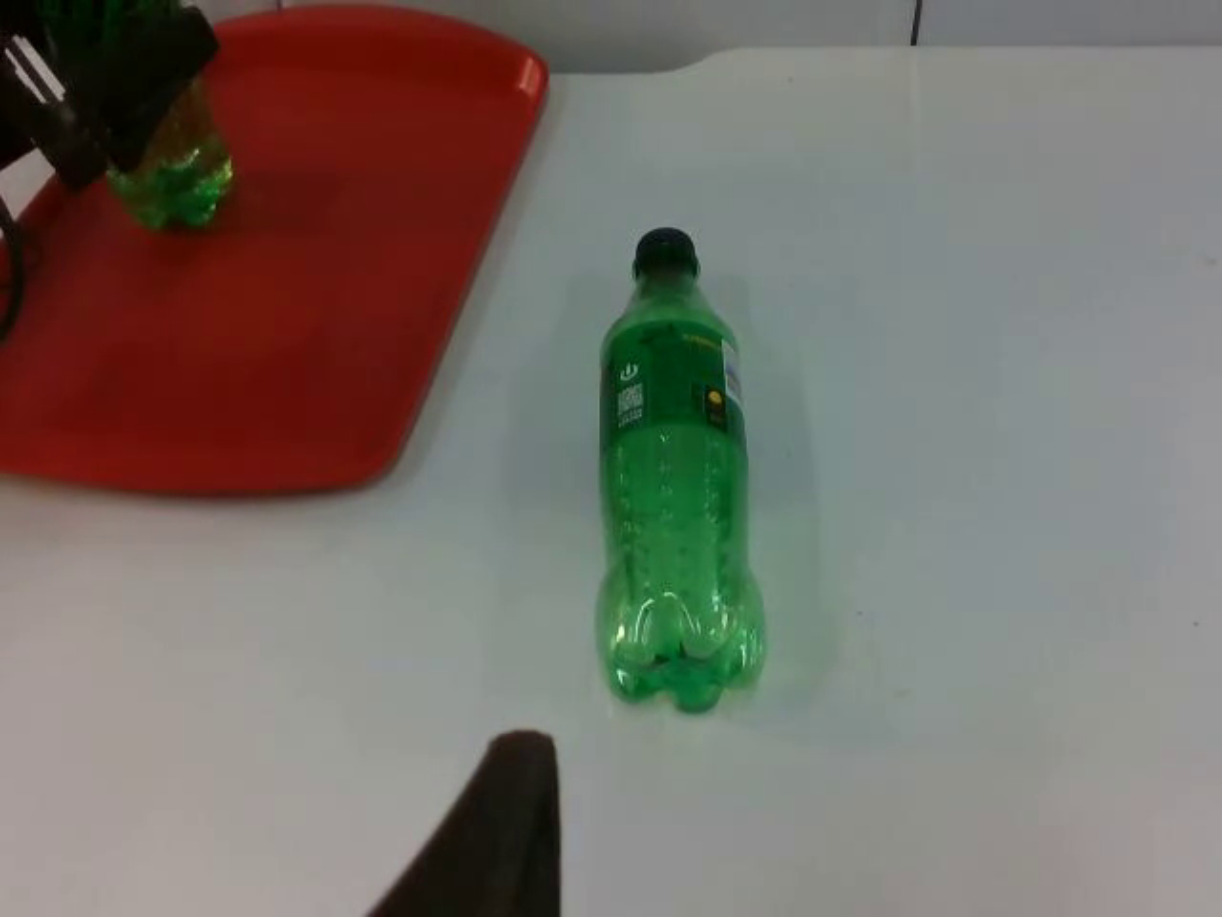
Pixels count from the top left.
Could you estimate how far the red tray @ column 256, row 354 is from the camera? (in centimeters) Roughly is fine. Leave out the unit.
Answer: 57
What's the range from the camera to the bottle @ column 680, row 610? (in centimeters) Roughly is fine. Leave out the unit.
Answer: 42
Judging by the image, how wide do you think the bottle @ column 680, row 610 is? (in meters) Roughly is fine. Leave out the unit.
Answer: 0.06
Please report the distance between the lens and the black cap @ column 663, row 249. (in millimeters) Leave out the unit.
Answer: 546
